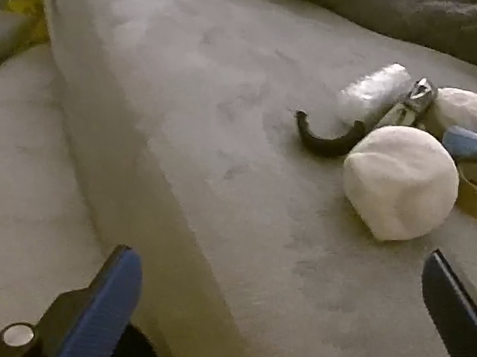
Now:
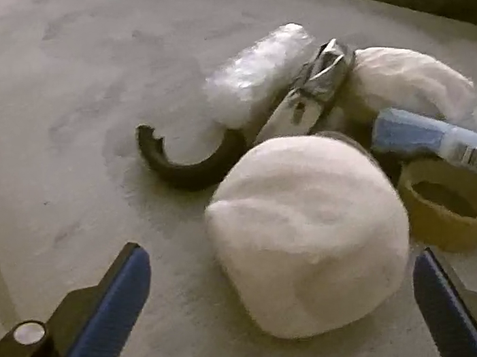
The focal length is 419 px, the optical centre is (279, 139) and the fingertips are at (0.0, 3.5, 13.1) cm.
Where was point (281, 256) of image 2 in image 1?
[391, 181]
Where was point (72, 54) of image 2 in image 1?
[226, 58]
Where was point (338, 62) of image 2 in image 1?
[427, 92]
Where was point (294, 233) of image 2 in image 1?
[400, 171]
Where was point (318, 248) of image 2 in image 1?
[412, 179]
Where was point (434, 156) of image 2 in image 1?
out of view
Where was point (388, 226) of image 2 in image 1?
[449, 175]
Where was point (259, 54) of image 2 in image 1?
[375, 80]
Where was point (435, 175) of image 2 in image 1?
out of view
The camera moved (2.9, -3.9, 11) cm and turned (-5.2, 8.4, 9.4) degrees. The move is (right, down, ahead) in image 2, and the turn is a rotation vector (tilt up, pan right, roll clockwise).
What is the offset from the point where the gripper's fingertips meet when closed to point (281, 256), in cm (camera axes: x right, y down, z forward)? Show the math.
Same point in image 1: (391, 181)
Lens distortion: small
Without the rotation = (391, 181) rotated by (5.2, -8.4, -9.4) degrees = (329, 129)
Shift in y = 129 - 256 = -127 px
Pixels from centre = 129 - 139 = -10 px
Depth = (focal length * move down - pixels from centre * move ahead) / shift = (419 * (-3.9) - (-10) * 11) / (-127) = (-1634.1 - (-110)) / (-127) = -1524.1 / (-127) = 12.0 cm
Right of the camera = (x - centre x) * depth / focal length = (281 - 279) * 12.0 / 419 = 0.1 cm
Down from the camera = (y - centre y) * depth / focal length = (256 - 139) * 12.0 / 419 = 3.4 cm
Offset = (right, down, depth) - fingertips = (0.1, 3.4, 12.0) - (0.0, 3.5, 13.1) = (0.1, -0.1, -1.1) cm
If I closed now, would that point be between the fingertips? yes
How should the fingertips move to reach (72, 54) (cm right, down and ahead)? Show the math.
Same point in image 1: (226, 58)
Lens distortion: too large to triangulate
Depth by eye ≈ 27.9 cm
Right of the camera ≈ -15.3 cm
Down from the camera ≈ -6.3 cm
Offset = (right, down, depth) - fingertips = (-15.3, -6.3, 27.9) - (0.0, 3.5, 13.1) = (-15.3, -9.8, 14.8) cm
If I closed now, would that point be between the fingertips? no
